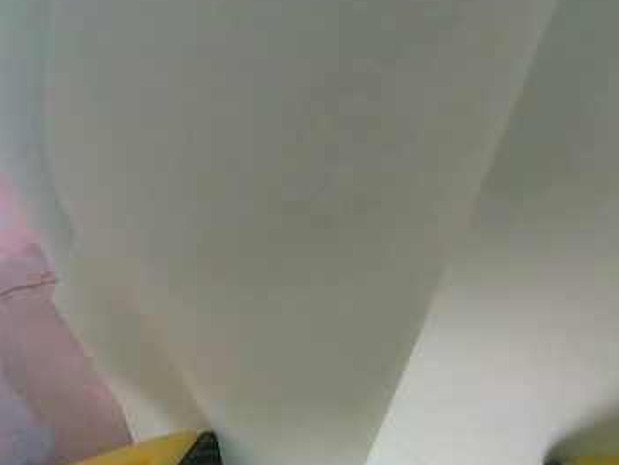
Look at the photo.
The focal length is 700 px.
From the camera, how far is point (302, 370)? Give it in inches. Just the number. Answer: 3.1
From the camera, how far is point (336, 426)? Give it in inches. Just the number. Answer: 3.4
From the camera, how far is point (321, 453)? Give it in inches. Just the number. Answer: 3.6
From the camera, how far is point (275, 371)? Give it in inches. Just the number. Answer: 3.2
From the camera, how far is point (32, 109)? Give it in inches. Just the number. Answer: 2.5
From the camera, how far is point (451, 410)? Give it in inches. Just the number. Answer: 2.9
